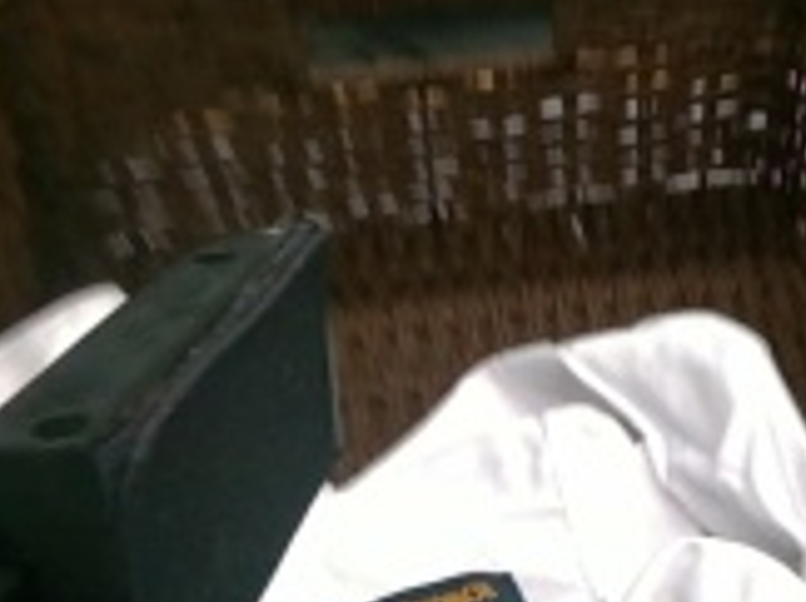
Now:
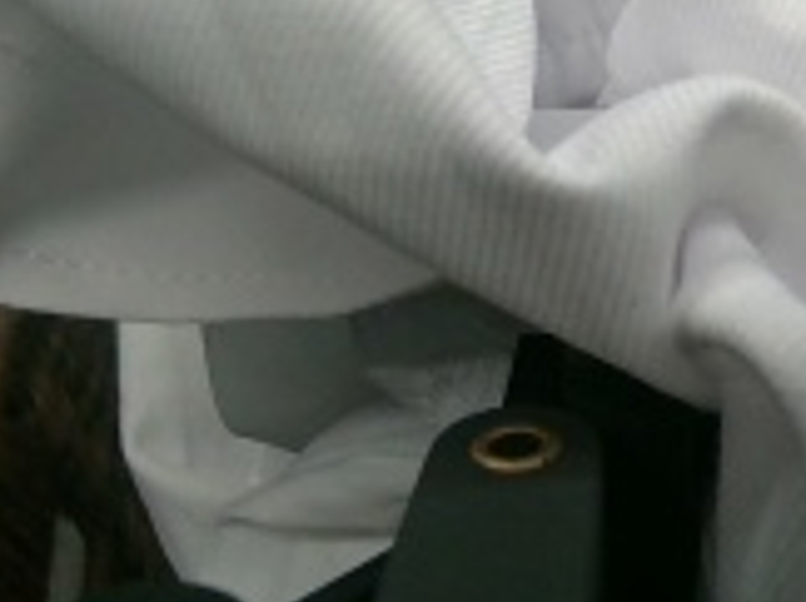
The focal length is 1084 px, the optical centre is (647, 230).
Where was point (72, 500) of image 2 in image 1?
out of view
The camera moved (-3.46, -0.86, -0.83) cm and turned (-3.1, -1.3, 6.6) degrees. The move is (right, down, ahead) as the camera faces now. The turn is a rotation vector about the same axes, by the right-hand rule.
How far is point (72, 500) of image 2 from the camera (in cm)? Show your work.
Same point in image 1: out of view, so can't triangulate
Depth by eye ≈ 22.1 cm
